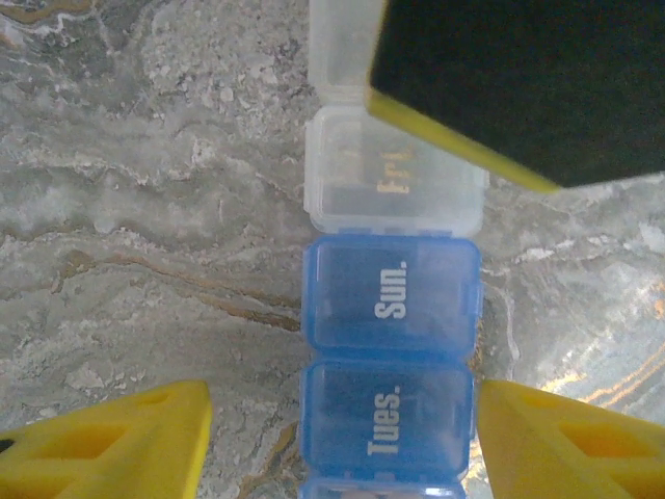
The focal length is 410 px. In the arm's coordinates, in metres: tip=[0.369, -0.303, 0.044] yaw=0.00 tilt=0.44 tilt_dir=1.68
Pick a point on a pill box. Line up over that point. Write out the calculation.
Pill box: pixel (377, 418)
Where the gripper would land: (343, 403)
Error right in the picture ~ 0.008 m
Error up in the picture ~ -0.003 m
Picture right, in the arm's axes = (cos(yaw), sin(yaw)) = (cos(0.00), sin(0.00)) = (1.000, 0.000)
Picture up, in the arm's axes = (-sin(yaw), cos(yaw)) = (0.000, 1.000)
Move = error right * picture right + error up * picture up = 0.008 * (1.000, 0.000) + (-0.003) * (0.000, 1.000) = (0.008, -0.003) m
Goal = tip + move = (0.369, -0.303) + (0.008, -0.003) = (0.377, -0.306) m
Length of the move = sqrt(0.008**2 + (-0.003)**2) = 0.009 m
Already lined up (within 0.02 m)? 0.009 < 0.02, so yes
